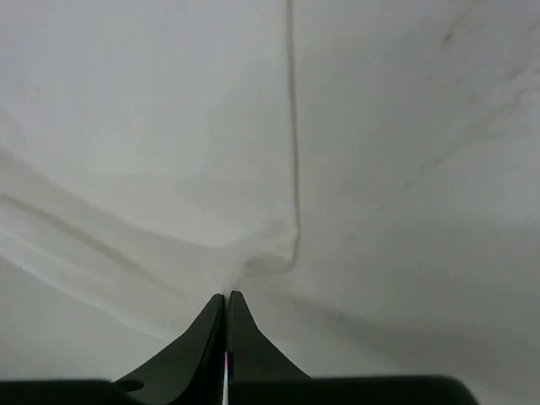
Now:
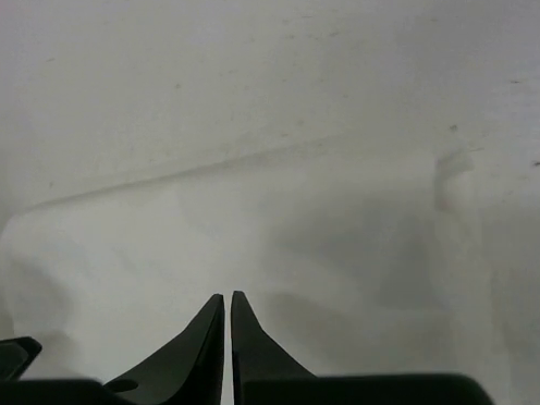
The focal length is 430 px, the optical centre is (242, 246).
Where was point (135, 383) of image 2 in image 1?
on the gripper
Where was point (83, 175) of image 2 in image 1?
[22, 20]
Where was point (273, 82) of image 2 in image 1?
out of view
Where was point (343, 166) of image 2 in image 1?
out of view
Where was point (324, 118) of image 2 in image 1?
out of view
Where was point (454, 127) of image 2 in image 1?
out of view
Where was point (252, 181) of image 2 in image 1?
out of view
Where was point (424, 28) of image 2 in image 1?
out of view
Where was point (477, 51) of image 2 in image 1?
out of view
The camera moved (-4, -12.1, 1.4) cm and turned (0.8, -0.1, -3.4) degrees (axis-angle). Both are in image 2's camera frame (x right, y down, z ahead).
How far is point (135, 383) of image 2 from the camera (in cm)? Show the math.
In image 1: it moves with the camera, so can't triangulate
Depth ≈ 7.5 cm
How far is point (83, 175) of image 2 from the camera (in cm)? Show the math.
In image 1: (22, 20)
Lens distortion: small
Corrected for the turn = (22, 20) rotated by (-0.8, 0.1, 3.4) degrees = (38, 15)
Shift in y = 15 − 175 = -160 px
Pixels from centre = 15 − 246 = -231 px
Depth = (focal length × move down − pixels from centre × move ahead) ÷ shift = (430 × (-12.1) − (-231) × 1.4) ÷ (-160) = (-5203 − (-323.4)) ÷ (-160) = -4879.6 ÷ (-160) = 30.5 cm
